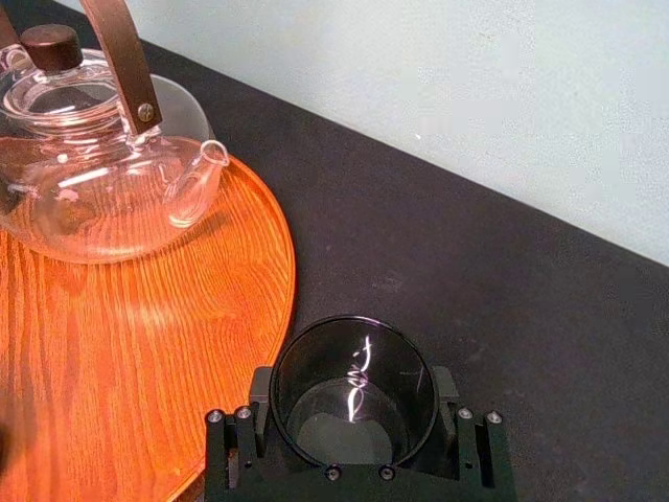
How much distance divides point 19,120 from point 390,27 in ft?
0.830

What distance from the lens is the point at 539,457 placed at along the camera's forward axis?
0.201 meters

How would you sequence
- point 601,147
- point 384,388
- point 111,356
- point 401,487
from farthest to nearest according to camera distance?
point 601,147 > point 111,356 > point 384,388 > point 401,487

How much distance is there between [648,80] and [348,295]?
215mm

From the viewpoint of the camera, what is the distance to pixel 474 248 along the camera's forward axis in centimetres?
29.5

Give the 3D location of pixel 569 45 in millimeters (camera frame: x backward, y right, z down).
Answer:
(-248, 141, -129)

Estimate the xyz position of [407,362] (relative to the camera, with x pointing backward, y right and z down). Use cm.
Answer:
(-18.3, 3.1, 4.7)

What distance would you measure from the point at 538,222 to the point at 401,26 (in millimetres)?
181

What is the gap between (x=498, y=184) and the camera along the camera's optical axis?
1.097ft

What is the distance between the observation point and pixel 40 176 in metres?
0.225

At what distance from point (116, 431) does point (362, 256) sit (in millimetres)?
175

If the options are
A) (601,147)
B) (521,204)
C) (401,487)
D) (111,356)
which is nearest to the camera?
(401,487)

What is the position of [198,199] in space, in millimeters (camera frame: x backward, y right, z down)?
(-242, -82, -34)

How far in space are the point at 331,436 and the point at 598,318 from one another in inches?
7.32

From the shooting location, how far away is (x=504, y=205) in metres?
0.327

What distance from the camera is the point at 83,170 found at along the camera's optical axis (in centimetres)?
22.5

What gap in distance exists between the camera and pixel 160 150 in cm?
23.7

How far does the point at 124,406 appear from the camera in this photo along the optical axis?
8.23 inches

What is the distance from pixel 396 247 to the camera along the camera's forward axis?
29.4cm

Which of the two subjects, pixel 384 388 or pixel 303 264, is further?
pixel 303 264

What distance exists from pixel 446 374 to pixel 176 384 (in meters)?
0.140

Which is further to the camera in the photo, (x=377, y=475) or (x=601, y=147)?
(x=601, y=147)

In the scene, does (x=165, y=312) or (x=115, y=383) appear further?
(x=165, y=312)
